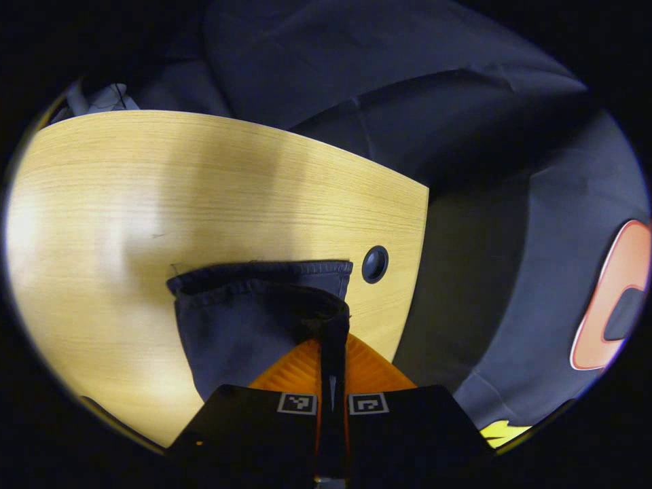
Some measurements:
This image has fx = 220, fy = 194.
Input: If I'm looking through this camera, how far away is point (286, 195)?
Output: 18.8 centimetres
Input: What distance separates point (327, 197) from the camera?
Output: 21.8 centimetres
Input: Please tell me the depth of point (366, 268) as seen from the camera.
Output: 28.0 centimetres
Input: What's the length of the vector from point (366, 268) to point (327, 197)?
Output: 12.1 centimetres
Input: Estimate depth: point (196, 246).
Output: 14.5 centimetres
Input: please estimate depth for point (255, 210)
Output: 17.2 centimetres
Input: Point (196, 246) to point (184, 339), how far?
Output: 9.2 centimetres
